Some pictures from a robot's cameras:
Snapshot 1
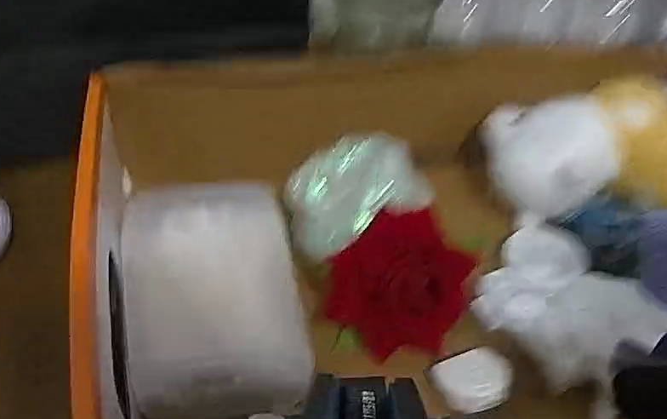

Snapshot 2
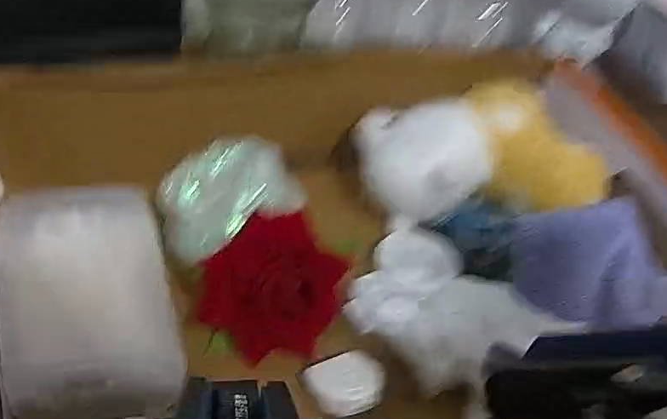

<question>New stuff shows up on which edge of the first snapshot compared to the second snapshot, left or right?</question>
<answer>Left.</answer>
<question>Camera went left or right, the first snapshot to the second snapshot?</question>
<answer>Right.</answer>
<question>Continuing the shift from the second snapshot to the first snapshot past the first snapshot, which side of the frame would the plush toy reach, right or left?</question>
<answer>Right.</answer>
